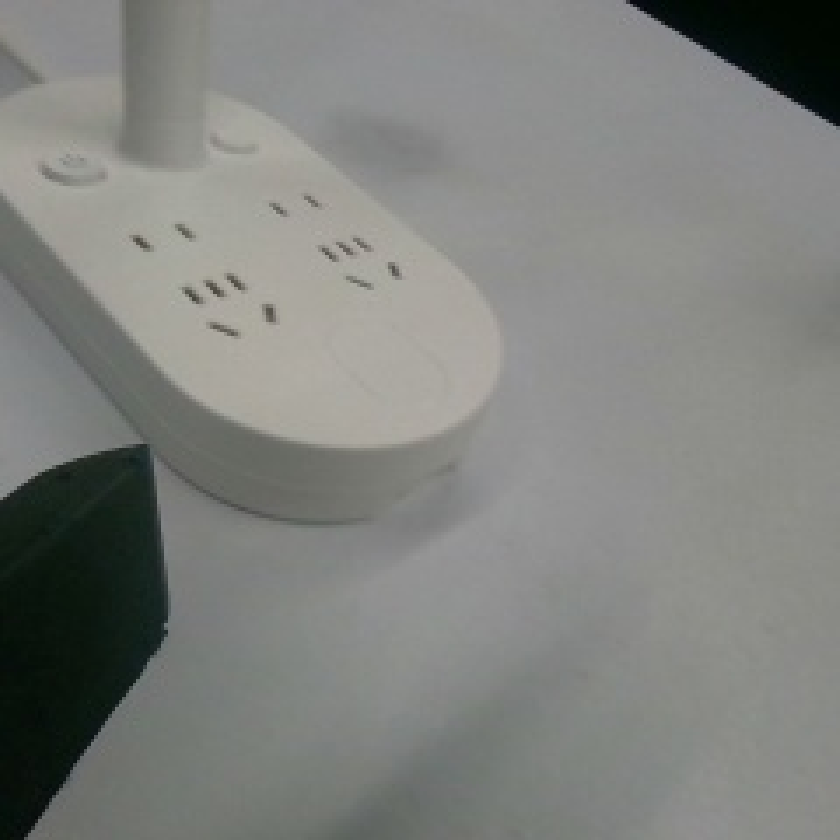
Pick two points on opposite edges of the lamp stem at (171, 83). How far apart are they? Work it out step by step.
Real span ≈ 2.2 cm
Edges: (125, 82), (209, 84)
Apparent span = √((209 - 125)² + (84 - 82)²) = 84 px
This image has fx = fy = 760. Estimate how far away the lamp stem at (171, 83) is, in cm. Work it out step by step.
Distance from the camera = focal length · real span / apparent span = 760 · 2.2 / 84 = 19.9 cm
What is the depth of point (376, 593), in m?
0.184
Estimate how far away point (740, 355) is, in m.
0.305
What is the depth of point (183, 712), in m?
0.153
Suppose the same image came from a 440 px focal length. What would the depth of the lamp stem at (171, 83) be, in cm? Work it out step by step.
Distance from the camera = focal length · real span / apparent span = 440 · 2.2 / 84 = 11.5 cm
